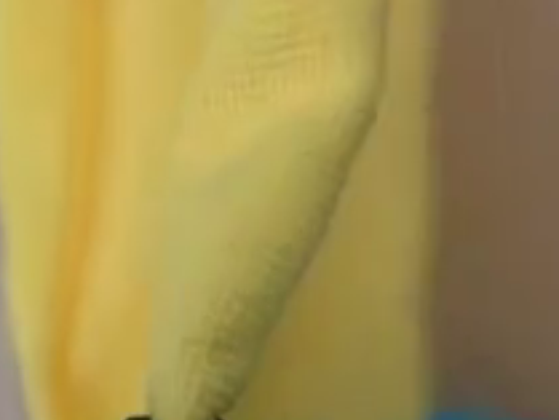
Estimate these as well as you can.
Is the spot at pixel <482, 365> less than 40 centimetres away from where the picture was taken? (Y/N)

Y

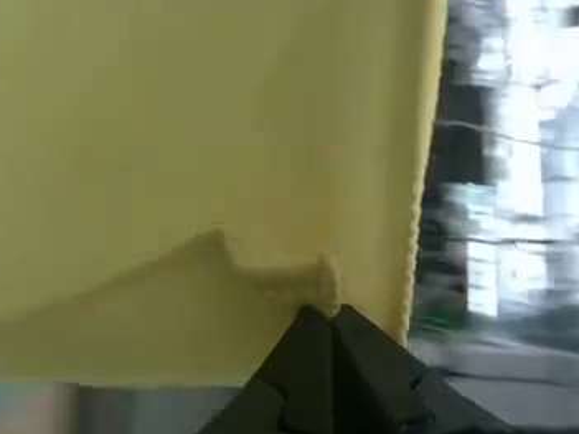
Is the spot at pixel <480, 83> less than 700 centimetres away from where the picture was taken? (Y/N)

Y

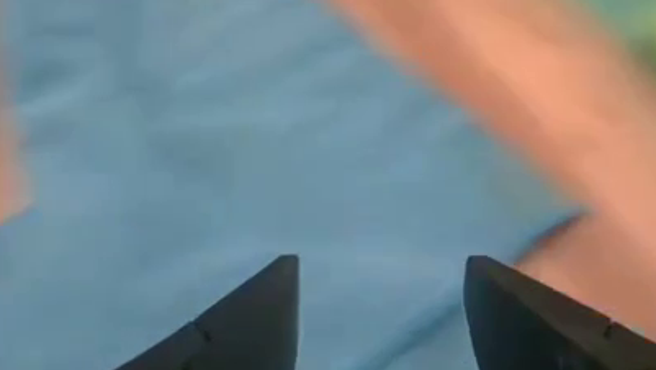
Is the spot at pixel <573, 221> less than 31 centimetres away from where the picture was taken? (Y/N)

Y

